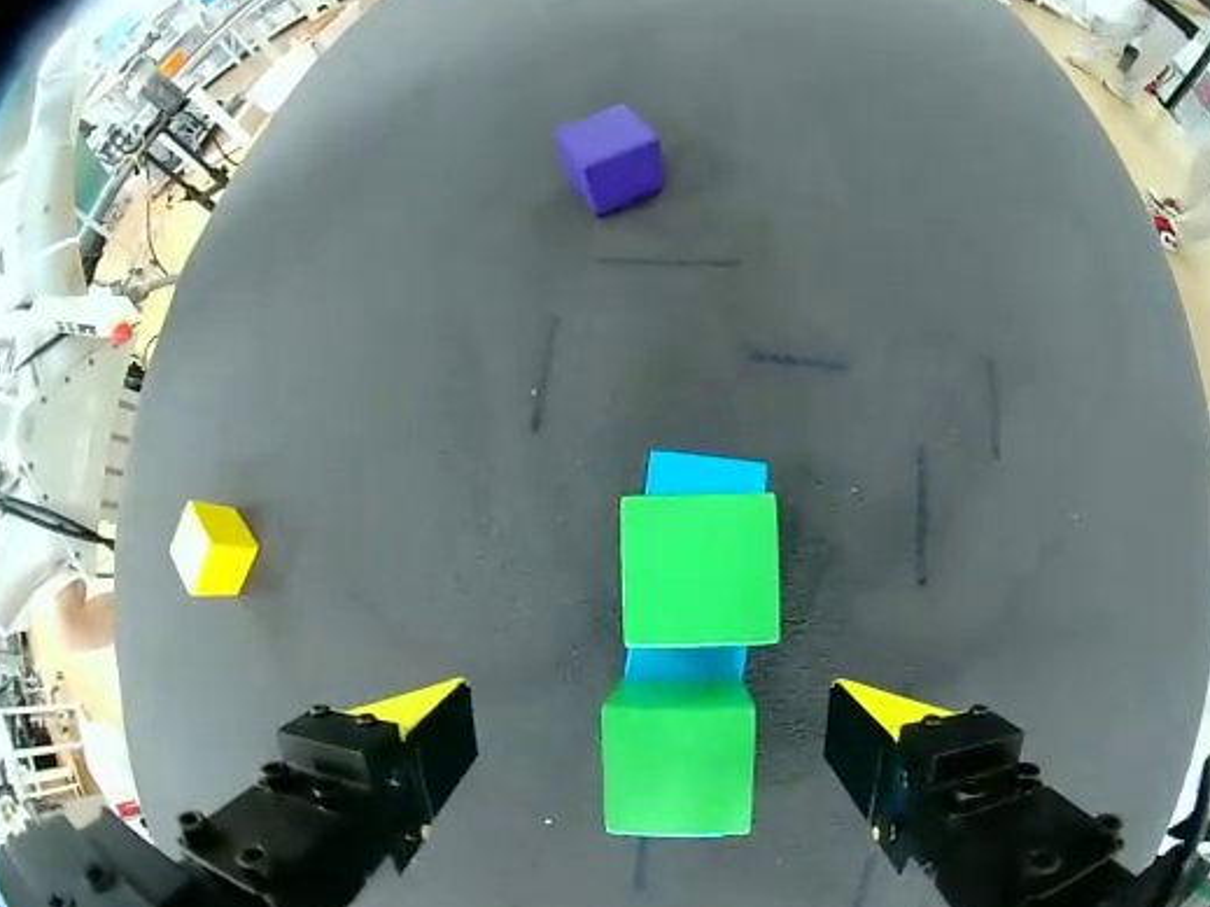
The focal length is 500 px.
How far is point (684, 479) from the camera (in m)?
0.121
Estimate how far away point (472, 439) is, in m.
0.159
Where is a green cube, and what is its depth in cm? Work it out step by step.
Location: (702, 577)
Endpoints: (623, 573), (780, 568)
Size in the image = sqrt((780 - 623)^2 + (573 - 568)^2) = 157 px
Physical size: about 3.0 cm
Depth = focal length * physical size / size in the image = 500 * 3.0 / 157 = 9.6 cm
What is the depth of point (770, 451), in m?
0.151
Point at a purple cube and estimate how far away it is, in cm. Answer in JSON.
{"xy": [609, 148], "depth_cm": 13.8}
